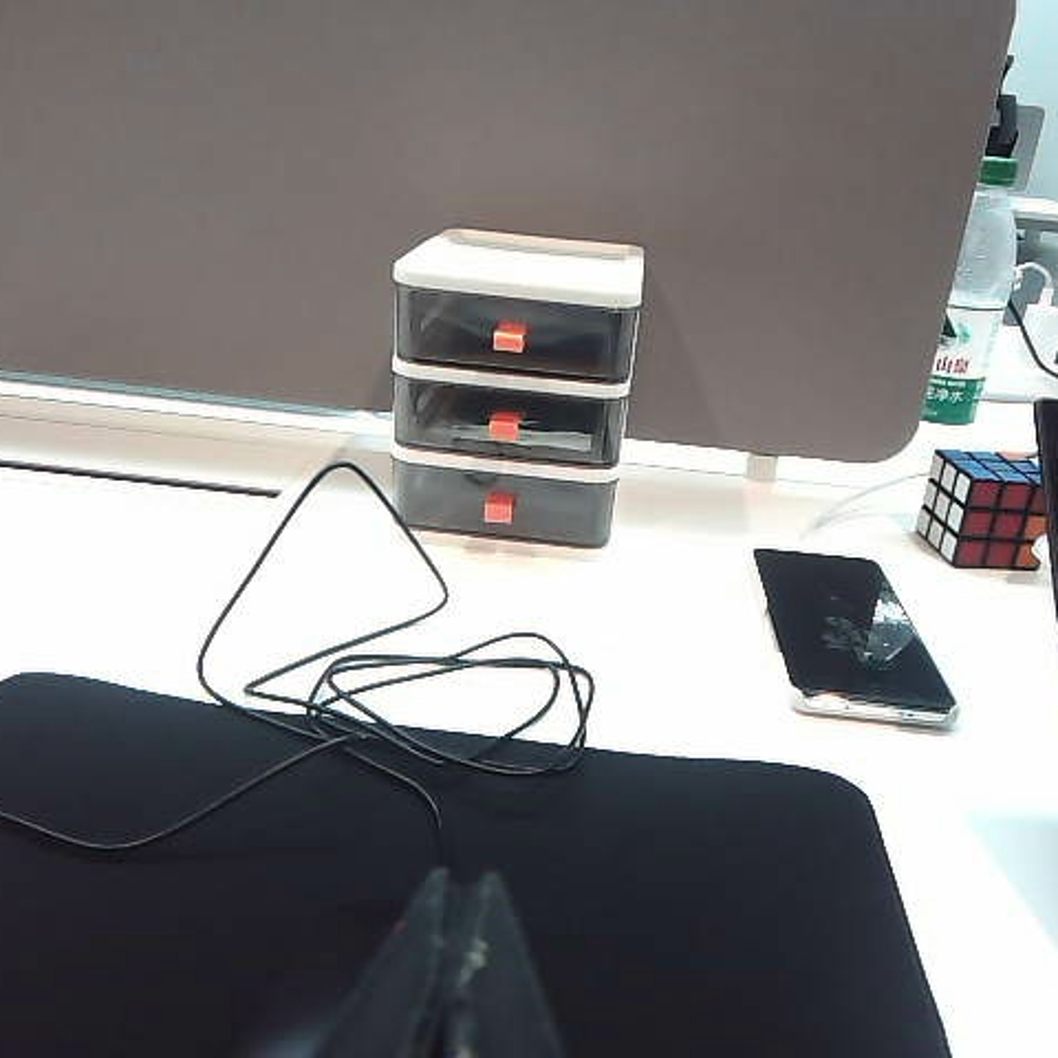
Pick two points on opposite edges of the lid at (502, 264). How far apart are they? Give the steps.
Actual size ~ 13.2 cm
Edge pixels: (405, 255), (642, 278)
Apparent size = sqrt((642 - 405)**2 + (278 - 255)**2) = 238 px
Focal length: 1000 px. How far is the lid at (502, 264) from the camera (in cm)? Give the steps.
Depth = focal length * actual size / apparent size = 1000 * 13.2 / 238 = 55.5 cm
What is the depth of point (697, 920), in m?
0.324
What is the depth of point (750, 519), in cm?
65.1
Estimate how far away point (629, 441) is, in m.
0.753
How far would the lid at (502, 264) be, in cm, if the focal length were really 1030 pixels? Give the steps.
Depth = focal length * actual size / apparent size = 1030 * 13.2 / 238 = 57.1 cm
